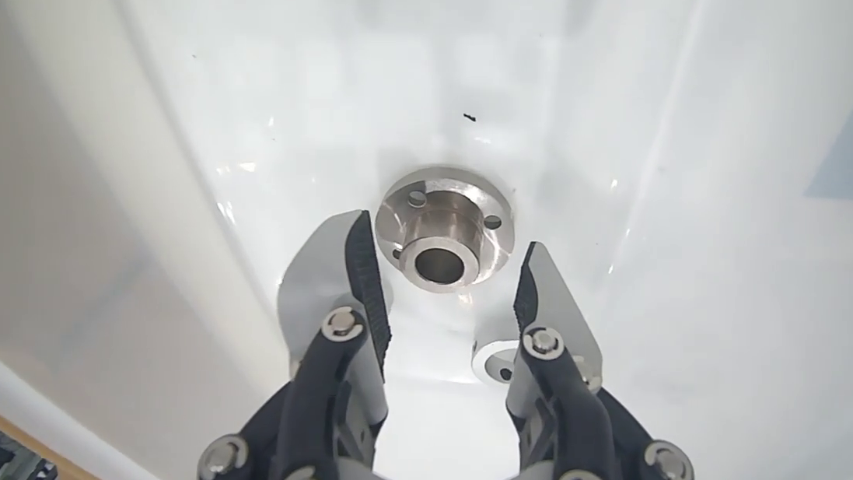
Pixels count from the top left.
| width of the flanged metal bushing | 53 millimetres. |
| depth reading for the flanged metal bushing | 129 millimetres. |
